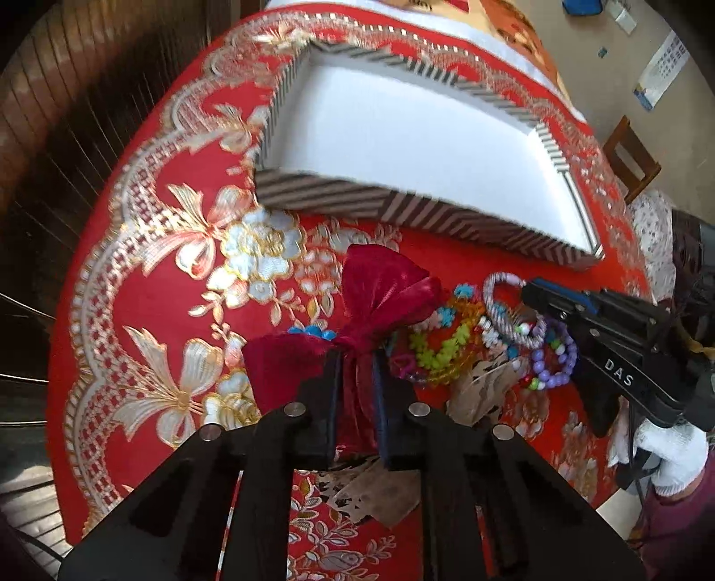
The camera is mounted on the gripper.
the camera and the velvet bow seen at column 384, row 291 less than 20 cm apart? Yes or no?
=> Yes
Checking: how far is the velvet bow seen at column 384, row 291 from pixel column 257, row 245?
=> 8.4 cm
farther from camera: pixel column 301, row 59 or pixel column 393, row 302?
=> Pixel column 301, row 59
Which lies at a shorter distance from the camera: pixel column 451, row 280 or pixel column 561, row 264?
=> Pixel column 451, row 280
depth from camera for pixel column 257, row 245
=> 15.9 cm
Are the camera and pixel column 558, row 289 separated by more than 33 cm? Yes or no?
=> No
